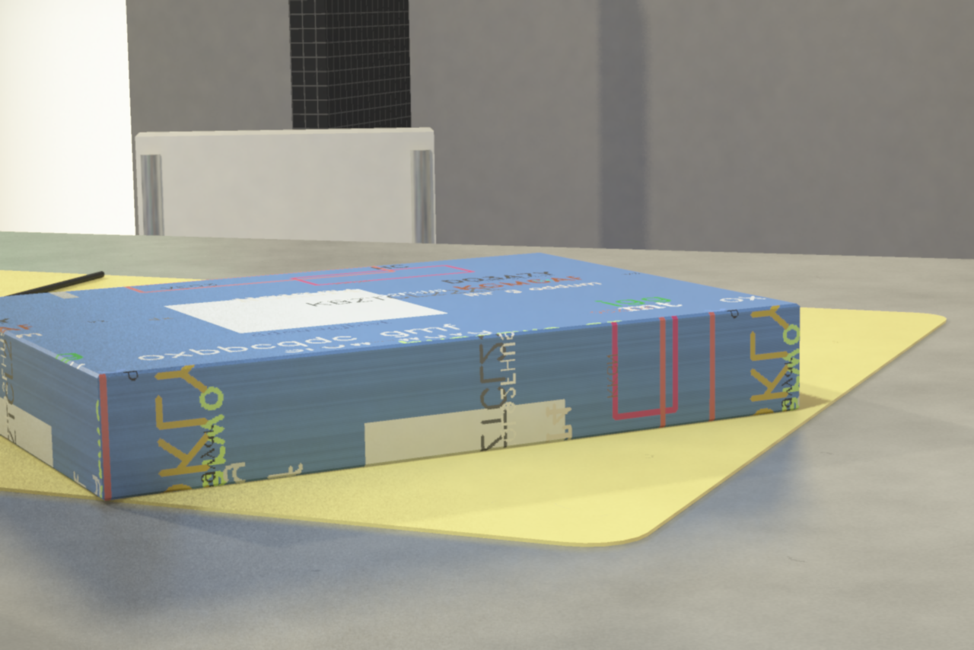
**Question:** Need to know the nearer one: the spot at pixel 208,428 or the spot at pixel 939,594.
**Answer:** spot at pixel 939,594

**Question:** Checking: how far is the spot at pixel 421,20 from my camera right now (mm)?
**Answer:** 5499

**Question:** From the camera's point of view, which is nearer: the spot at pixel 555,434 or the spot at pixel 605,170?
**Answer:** spot at pixel 555,434

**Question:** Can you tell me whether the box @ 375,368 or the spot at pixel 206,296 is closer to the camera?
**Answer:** box @ 375,368

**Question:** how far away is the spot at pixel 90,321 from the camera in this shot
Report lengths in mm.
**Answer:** 600

